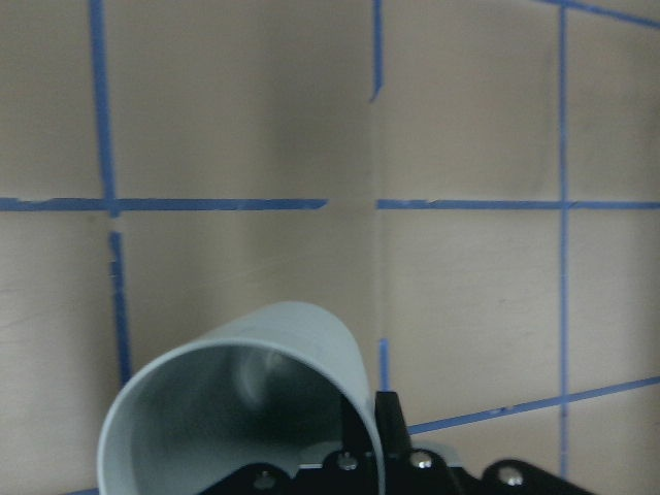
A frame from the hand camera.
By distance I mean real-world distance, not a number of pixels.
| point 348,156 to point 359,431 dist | 35 cm. |
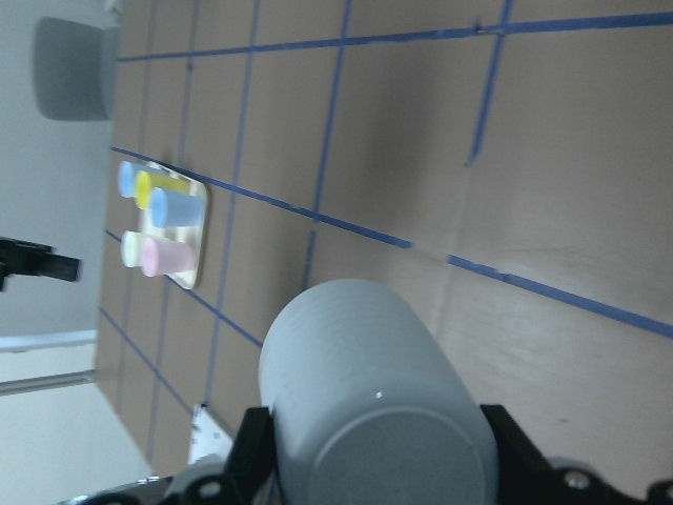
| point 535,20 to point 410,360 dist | 44 cm. |
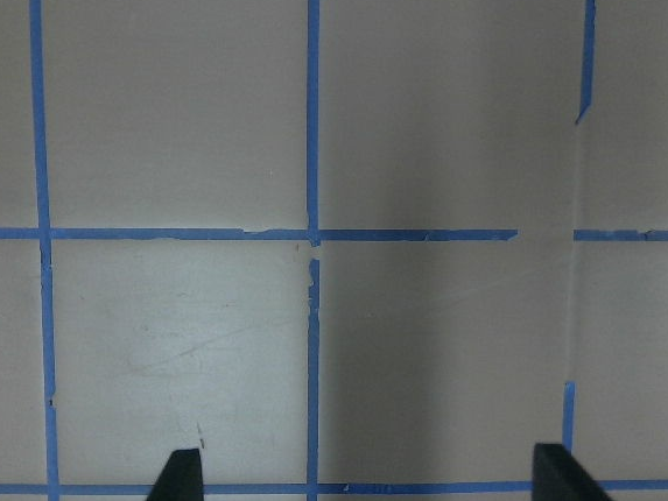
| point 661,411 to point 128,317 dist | 50 cm. |
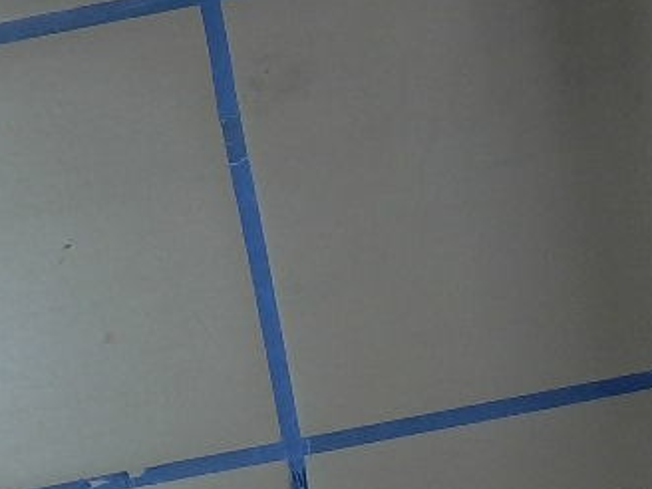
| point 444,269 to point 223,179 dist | 12 cm. |
